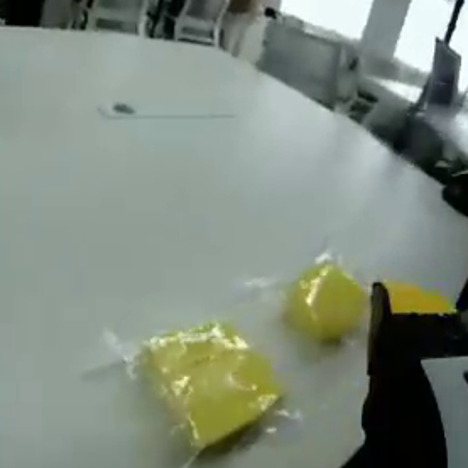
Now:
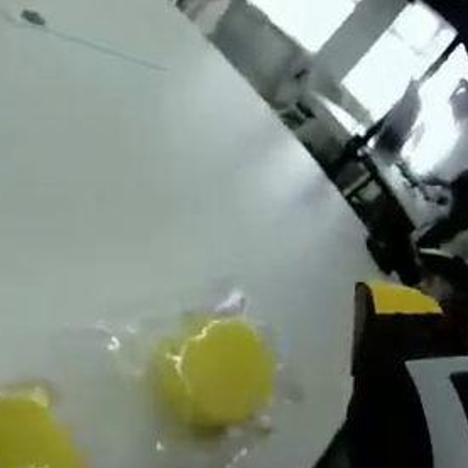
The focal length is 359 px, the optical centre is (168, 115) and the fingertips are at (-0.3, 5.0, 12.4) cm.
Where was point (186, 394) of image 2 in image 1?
[313, 320]
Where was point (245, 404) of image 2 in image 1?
[351, 319]
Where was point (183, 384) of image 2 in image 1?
[309, 314]
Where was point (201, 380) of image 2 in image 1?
[321, 309]
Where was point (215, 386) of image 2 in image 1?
[328, 306]
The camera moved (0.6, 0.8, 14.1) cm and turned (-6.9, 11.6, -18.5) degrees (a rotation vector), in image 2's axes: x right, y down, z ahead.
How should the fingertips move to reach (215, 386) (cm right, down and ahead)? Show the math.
In image 1: (328, 306)
Lens distortion: significant, but it mostly cancels in the depth
Without the rotation = (328, 306) rotated by (6.9, -11.6, 18.5) degrees = (188, 272)
Shift in y = 272 − 386 = -114 px
Pixels from centre = 272 − 115 = 157 px
Depth = (focal length × move down − pixels from centre × move ahead) / shift = (359 × 0.8 − 157 × 14.1) / (-114) = (287.2 − 2213.7) / (-114) = -1926.5 / (-114) = 16.9 cm
Right of the camera ≈ 2.8 cm
Down from the camera ≈ 16.2 cm
From the fingertips = (right, down, depth) − fingertips = (2.8, 16.2, 16.9) − (-0.3, 5.0, 12.4) = (3.1, 11.2, 4.5) cm
Between the fingers? no
